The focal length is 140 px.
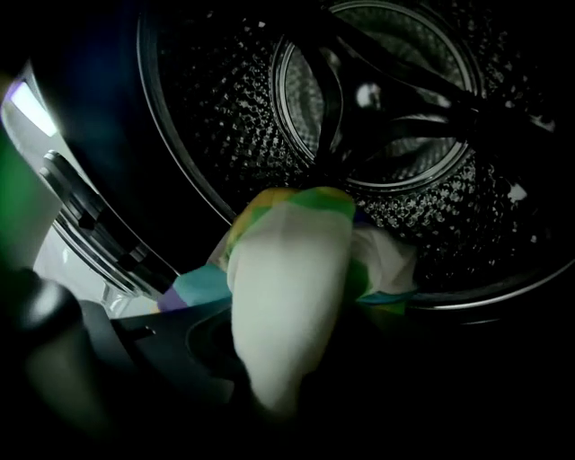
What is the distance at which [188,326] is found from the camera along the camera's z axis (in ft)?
0.17

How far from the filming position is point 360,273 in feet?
0.24

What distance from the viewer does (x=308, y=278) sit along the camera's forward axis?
0.06 meters

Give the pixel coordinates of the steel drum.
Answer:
[385, 107]

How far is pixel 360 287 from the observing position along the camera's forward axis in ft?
0.24

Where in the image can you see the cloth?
[287,269]

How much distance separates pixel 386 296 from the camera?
0.238 feet
